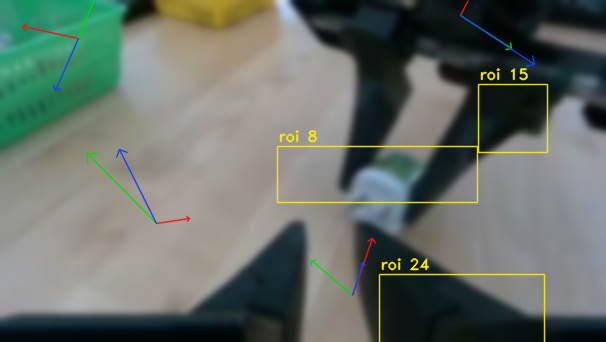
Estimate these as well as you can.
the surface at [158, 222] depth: 187 millimeters
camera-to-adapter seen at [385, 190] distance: 169 millimeters
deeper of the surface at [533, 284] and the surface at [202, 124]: the surface at [202, 124]
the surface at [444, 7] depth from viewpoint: 154 millimeters
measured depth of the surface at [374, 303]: 87 millimeters
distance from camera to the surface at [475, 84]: 146 millimeters
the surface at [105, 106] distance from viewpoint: 267 millimeters
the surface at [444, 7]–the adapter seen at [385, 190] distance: 80 millimeters
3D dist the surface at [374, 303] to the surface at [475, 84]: 100 millimeters
